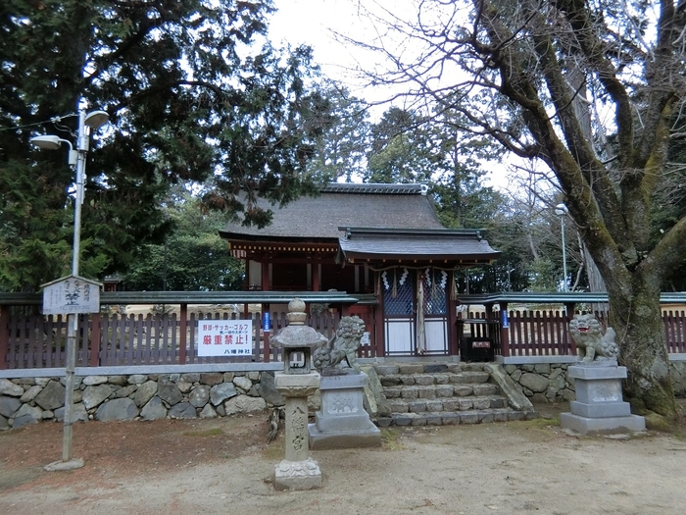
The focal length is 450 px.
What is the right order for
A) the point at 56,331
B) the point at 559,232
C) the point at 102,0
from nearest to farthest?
1. the point at 102,0
2. the point at 56,331
3. the point at 559,232

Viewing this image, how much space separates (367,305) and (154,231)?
4.85 metres

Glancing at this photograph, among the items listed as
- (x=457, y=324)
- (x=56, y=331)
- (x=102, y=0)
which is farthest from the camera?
(x=457, y=324)

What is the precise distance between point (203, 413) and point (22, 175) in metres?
4.73

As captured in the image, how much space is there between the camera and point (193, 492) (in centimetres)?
473

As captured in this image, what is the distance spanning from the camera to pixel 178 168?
9375 millimetres

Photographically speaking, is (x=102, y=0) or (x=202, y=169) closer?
(x=102, y=0)

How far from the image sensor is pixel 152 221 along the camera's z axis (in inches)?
336

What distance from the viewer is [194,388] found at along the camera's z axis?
8.01 metres

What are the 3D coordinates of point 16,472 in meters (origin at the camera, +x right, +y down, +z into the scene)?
(-3.93, 2.58, 5.44)

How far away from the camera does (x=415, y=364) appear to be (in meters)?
8.77

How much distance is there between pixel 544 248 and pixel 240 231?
16896 mm

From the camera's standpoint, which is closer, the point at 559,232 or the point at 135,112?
the point at 135,112

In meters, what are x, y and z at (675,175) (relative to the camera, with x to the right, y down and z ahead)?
(7.05, -1.74, 9.59)

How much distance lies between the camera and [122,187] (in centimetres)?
814

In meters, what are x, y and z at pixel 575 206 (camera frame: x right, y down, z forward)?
(3.83, -0.84, 7.45)

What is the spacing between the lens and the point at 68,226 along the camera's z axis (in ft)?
23.3

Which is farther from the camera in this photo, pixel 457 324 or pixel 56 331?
pixel 457 324

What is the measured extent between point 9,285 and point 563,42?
9.69 meters

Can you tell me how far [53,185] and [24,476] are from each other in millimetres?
4294

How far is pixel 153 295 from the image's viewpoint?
8141 mm

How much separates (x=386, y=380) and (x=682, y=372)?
20.9 feet

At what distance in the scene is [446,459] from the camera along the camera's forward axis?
18.8 feet
